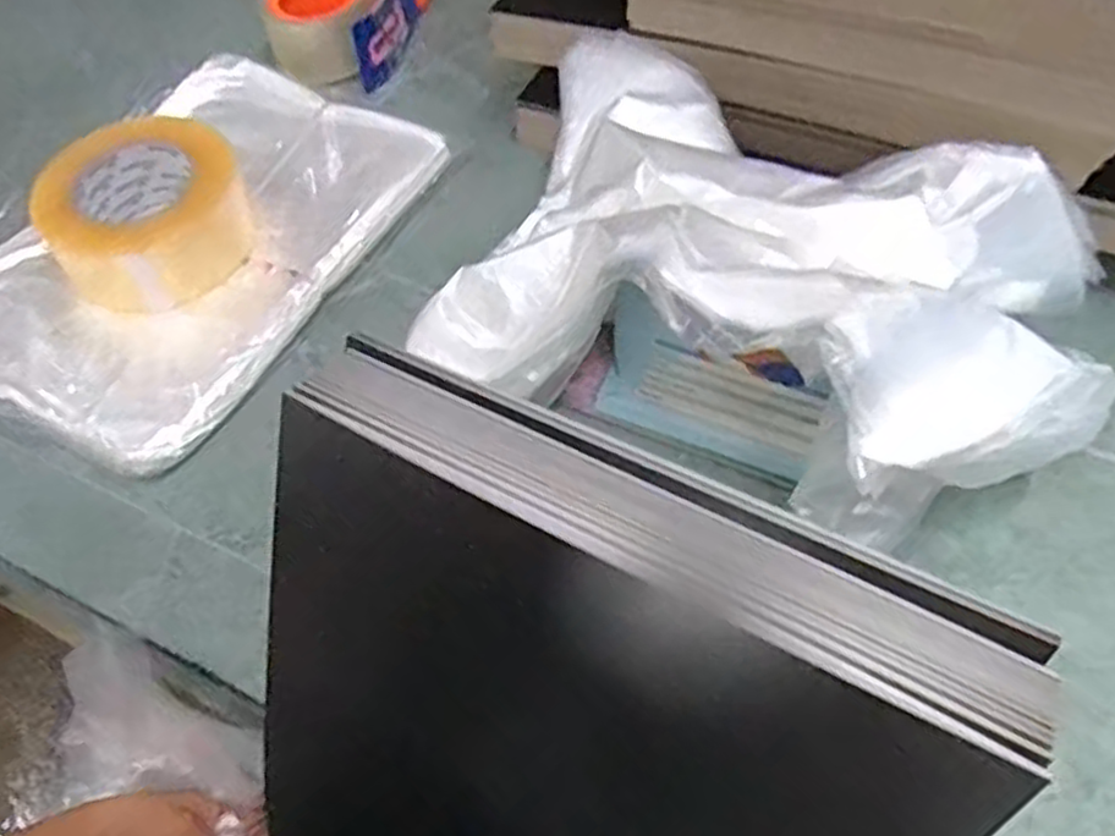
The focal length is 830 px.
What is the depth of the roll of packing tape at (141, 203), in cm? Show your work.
Edge pixels: (29, 214), (253, 215)
Real size ≈ 14.9 cm
Size in pixels = √((253 − 29)² + (215 − 214)²) = 224 px
Distance = focal length × real size ÷ size in pixels = 830 × 14.9 ÷ 224 = 55.2 cm
